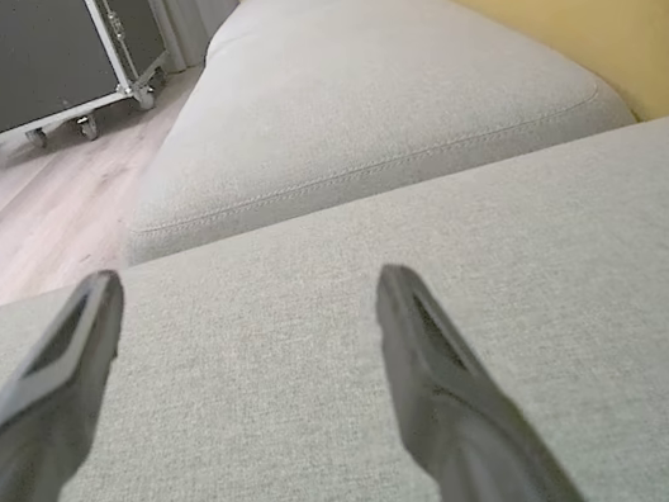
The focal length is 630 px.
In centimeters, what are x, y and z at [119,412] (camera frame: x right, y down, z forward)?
(-10.8, 8.2, 30.4)

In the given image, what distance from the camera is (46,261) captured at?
159.0cm

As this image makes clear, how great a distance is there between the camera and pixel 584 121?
25.30 inches

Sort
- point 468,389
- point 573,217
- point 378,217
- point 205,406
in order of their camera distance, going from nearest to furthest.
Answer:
point 468,389, point 205,406, point 573,217, point 378,217

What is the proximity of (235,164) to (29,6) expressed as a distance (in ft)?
7.331

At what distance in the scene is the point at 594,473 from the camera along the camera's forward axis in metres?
0.225

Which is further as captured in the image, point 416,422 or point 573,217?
point 573,217

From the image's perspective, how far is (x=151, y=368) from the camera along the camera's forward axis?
332mm

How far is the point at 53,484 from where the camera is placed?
73 mm

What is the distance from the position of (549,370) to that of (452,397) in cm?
19.9

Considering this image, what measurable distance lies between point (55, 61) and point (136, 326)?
252.1 centimetres

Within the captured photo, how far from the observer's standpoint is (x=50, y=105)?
2.584 meters

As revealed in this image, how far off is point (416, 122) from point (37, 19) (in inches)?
92.07

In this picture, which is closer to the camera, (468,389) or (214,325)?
(468,389)

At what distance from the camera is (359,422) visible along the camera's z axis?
0.868ft

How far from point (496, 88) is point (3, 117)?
254.8 centimetres

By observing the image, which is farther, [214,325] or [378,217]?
[378,217]

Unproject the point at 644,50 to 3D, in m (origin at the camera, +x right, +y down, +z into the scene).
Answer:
(0.296, -0.194, 0.644)

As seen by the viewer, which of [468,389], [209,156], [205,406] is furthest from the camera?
[209,156]

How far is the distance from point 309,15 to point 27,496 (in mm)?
1410

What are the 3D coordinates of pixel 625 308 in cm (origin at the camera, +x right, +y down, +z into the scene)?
(12.4, 2.5, 29.0)

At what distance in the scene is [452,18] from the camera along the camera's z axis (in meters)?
1.006

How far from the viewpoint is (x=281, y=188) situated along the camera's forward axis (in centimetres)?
64.6
